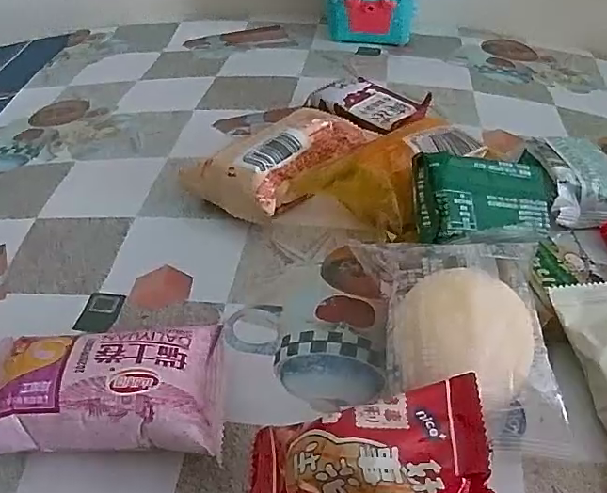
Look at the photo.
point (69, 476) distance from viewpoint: 20.1 centimetres
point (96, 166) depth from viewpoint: 36.4 centimetres
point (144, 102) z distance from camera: 42.8 centimetres
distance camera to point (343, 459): 16.0 centimetres
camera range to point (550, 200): 30.3 centimetres
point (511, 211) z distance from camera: 27.2 centimetres
